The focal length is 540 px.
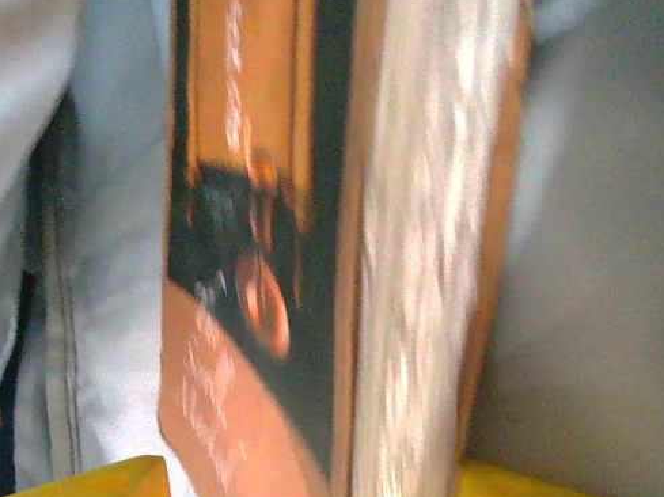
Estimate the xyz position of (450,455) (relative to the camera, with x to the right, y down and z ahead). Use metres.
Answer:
(0.019, 0.033, 0.084)

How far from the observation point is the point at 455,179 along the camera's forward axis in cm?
8.0

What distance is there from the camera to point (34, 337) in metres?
0.27

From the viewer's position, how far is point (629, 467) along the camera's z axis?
0.07 m

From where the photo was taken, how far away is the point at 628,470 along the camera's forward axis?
74 mm

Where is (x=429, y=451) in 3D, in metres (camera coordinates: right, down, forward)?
(0.015, 0.032, 0.084)

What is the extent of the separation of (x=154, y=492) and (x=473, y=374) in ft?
0.18

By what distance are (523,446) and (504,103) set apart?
0.172 ft

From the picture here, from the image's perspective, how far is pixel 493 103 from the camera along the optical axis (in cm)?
7.9

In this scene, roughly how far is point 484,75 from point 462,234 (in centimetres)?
2.3

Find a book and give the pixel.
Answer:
(276, 222)

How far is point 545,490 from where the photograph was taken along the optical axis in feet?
0.25

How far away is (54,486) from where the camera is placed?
0.241 feet

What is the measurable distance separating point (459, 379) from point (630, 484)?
0.086ft

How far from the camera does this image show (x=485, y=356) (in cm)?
8.7
